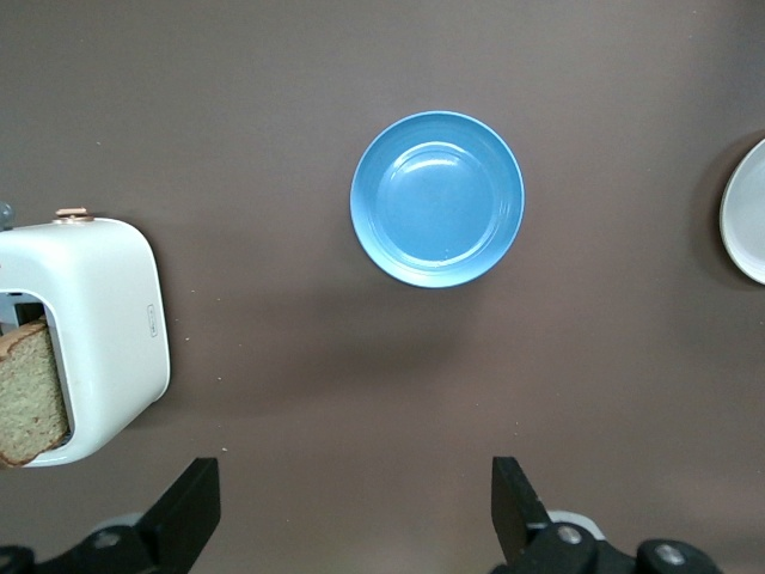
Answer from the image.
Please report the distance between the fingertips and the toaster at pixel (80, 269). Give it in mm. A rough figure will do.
378 mm.
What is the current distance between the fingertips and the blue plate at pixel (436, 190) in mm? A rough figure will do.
Around 424 mm to the blue plate.
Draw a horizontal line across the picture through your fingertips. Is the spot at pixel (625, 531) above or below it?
The spot at pixel (625, 531) appears below the fingertips in the picture.
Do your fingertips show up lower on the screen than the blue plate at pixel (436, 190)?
Yes.
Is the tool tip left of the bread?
No
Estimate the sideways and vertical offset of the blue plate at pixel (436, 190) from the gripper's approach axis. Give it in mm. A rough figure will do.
Shift 68 mm right and 147 mm up.
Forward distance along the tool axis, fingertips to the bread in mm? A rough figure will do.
That'd be 230 mm.
